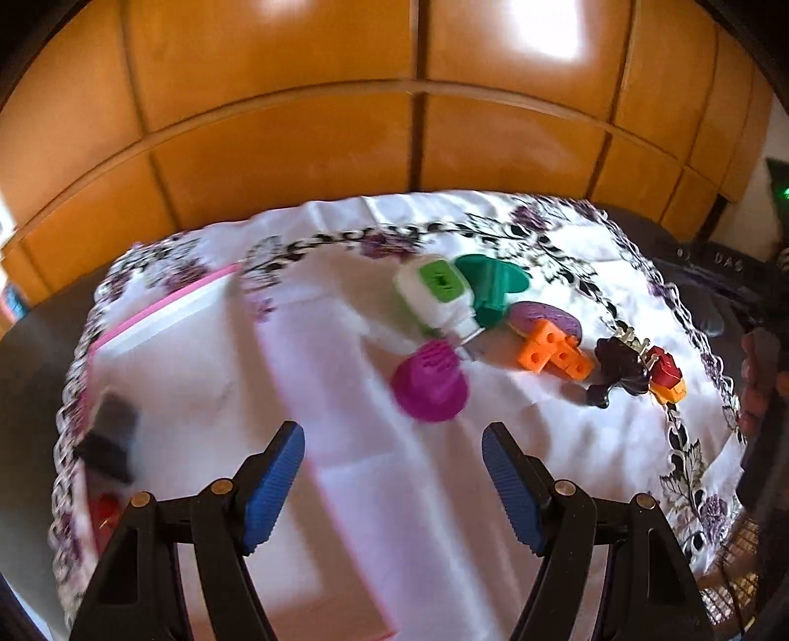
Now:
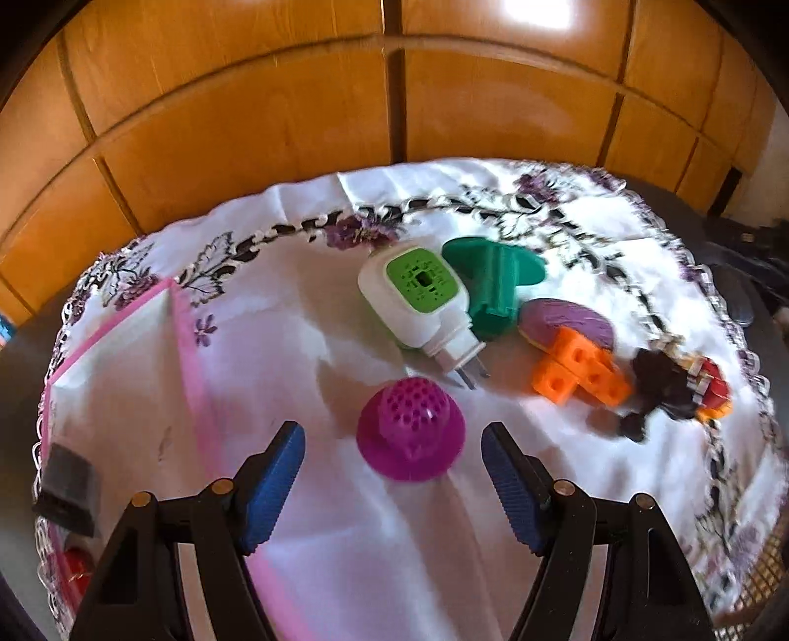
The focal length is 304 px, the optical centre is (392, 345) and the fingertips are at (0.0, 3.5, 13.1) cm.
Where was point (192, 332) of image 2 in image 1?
[250, 311]
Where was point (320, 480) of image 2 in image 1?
[360, 420]
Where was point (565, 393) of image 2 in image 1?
[541, 364]
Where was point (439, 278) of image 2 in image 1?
[452, 281]
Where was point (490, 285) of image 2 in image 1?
[488, 288]
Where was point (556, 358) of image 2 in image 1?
[534, 339]
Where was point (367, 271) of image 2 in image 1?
[402, 273]
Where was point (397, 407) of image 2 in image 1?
[422, 368]
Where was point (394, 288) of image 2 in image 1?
[424, 284]
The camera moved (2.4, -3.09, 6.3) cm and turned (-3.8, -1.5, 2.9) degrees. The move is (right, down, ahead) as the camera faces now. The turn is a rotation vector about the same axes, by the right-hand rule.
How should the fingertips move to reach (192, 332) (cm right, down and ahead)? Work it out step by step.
Match in image 1: (250, 311)
Lens distortion: too large to triangulate
Estimated depth ~ 18.3 cm
Right of the camera ~ -14.3 cm
Down from the camera ~ -0.9 cm
From the fingertips = (right, down, depth) - fingertips = (-14.3, -0.9, 18.3) - (0.0, 3.5, 13.1) = (-14.3, -4.4, 5.2) cm
Would closing now pinch that exact spot? no
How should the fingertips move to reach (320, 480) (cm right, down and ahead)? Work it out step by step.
Match in image 1: (360, 420)
Lens distortion: too large to triangulate
Estimated depth ~ 14.1 cm
Right of the camera ~ -3.6 cm
Down from the camera ~ 6.9 cm
From the fingertips = (right, down, depth) - fingertips = (-3.6, 6.9, 14.1) - (0.0, 3.5, 13.1) = (-3.6, 3.4, 1.0) cm
Would closing now pinch that exact spot? no
